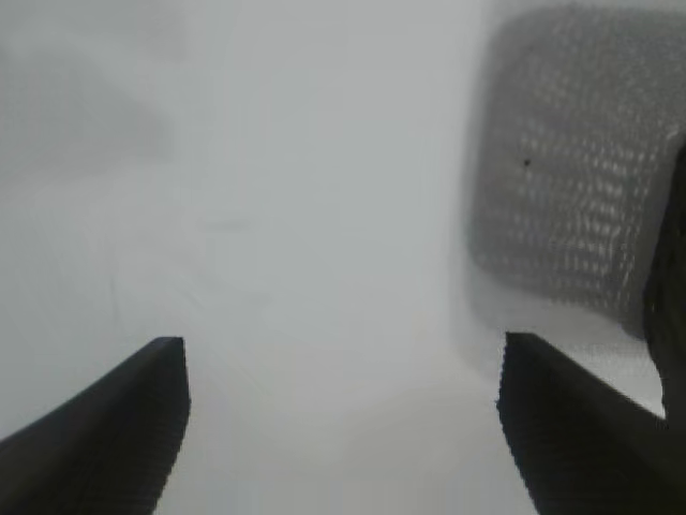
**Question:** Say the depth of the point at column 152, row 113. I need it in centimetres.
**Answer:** 28.2 cm

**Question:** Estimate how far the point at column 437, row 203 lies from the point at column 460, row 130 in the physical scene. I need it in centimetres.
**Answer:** 4.0 cm

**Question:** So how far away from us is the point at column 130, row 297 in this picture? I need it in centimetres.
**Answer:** 30.5 cm

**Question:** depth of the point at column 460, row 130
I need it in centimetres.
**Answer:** 28.8 cm

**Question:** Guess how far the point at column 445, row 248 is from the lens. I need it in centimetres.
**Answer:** 30.4 cm

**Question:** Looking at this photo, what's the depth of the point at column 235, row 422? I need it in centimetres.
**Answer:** 32.5 cm

